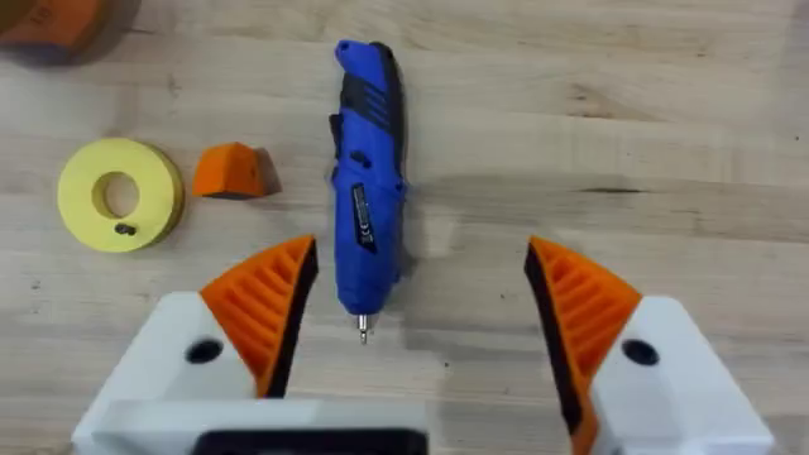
1. Jaw opening for the yellow disc?
A) 0.191m B) 0.798m C) 0.391m D) 0.094m
D
2. Jaw opening for the blue screwdriver?
A) 0.015m B) 0.052m C) 0.022m D) 0.034m
B
3. Where along the depth axis is the blue screwdriver, counting from the camera?
A) 0.075m B) 0.336m C) 0.159m
B
4. How far away does the yellow disc sit from the point where this was shot?
A) 0.357m B) 0.620m
A
5. how long the blue screwdriver in real life
A) 0.282m B) 0.201m C) 0.554m D) 0.395m
B
